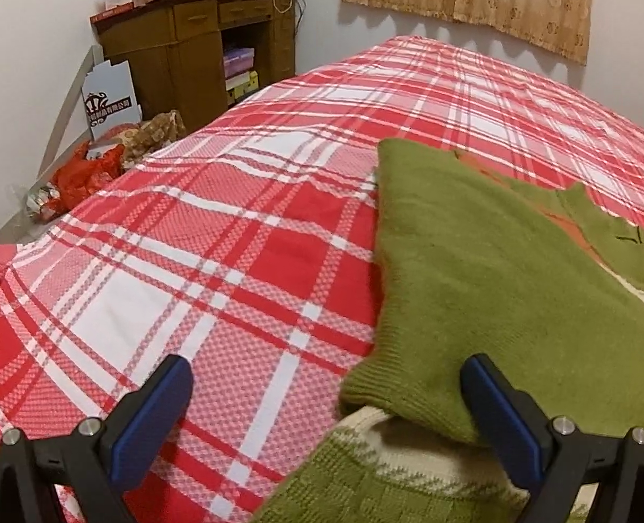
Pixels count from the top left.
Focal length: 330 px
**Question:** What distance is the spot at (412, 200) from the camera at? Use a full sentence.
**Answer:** The distance from the camera to the spot at (412, 200) is 6 inches.

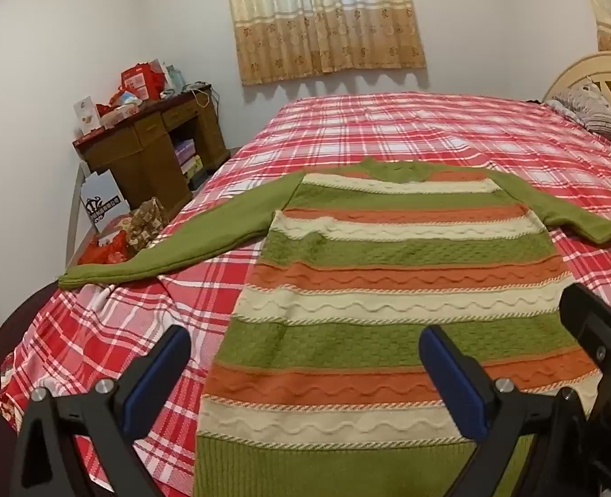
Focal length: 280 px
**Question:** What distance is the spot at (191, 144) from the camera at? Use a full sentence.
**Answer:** The distance from the camera to the spot at (191, 144) is 74 inches.

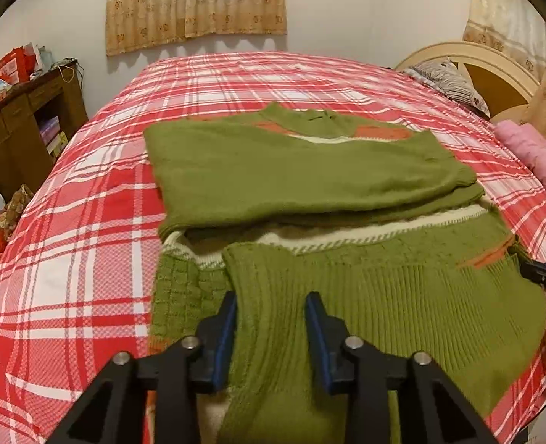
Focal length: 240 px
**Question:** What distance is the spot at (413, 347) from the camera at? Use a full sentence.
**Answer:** The distance from the camera to the spot at (413, 347) is 4 inches.

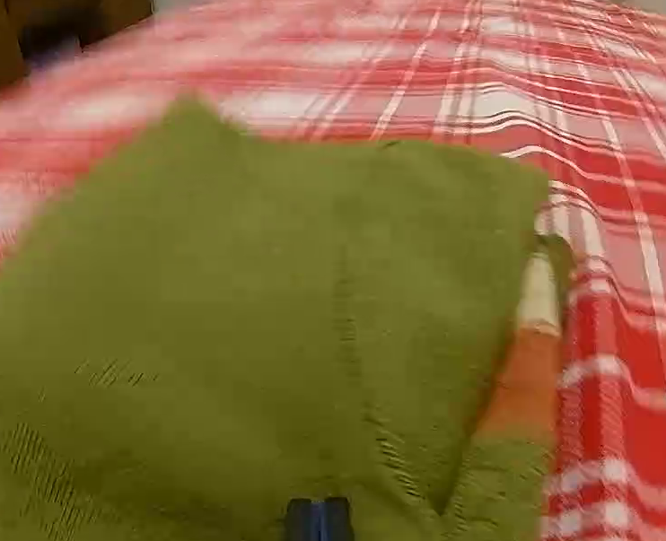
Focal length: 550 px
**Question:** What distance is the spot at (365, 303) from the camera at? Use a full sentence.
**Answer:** The distance from the camera to the spot at (365, 303) is 6 inches.

